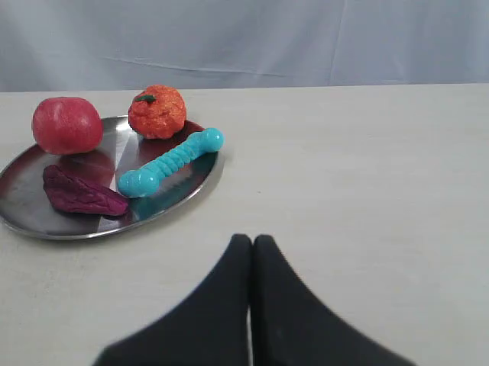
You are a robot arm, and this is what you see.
Find the left/right offset of the plate at (27, 213) relative to the tips of the gripper. Report lengths in inches. Just the number. Use signs: + is right. -9
From the fingertips, how far forward (along the gripper axis) is the plate at (27, 213), in inches? Just the number. 11
